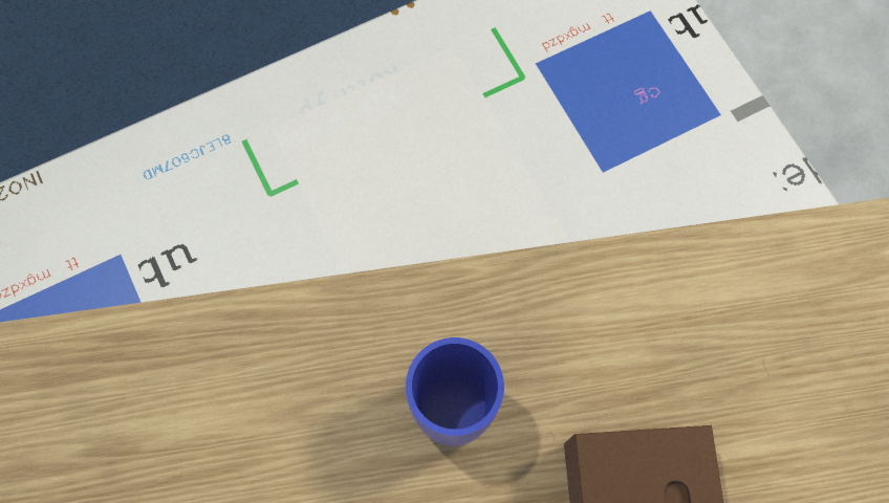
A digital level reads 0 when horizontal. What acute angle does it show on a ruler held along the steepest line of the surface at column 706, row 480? approx. 0°
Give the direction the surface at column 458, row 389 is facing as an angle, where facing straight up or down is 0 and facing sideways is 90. approx. 0°
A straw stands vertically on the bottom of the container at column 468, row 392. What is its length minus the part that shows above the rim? approx. 2.4 in
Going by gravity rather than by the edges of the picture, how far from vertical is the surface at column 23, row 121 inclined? approx. 0°
